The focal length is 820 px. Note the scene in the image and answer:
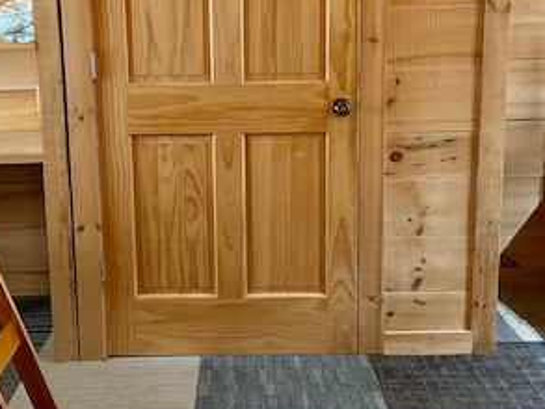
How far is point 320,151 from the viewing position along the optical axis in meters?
2.75

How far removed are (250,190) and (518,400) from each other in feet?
3.52

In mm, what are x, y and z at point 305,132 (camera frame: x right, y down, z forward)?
(111, -240, 2720)

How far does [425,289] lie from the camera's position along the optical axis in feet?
9.54

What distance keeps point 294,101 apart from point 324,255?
546 millimetres

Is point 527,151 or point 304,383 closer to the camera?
point 304,383

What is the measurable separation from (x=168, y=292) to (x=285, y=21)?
3.33ft

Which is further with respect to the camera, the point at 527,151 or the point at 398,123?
the point at 527,151

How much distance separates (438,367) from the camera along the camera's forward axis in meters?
2.82

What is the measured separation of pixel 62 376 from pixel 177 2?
1303 mm

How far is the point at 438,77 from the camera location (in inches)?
108

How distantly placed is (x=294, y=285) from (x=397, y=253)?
1.22 ft

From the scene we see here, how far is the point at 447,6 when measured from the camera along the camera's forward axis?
8.79 ft

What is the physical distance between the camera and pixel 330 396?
2605mm

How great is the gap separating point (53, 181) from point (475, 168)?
1431mm

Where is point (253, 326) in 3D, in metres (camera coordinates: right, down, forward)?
(-0.07, 0.42, 2.88)

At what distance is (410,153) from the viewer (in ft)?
9.18

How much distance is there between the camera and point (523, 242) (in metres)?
3.57

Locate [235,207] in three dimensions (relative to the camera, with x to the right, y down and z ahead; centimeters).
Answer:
(-13, 1, 277)

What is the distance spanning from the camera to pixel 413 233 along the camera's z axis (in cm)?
286
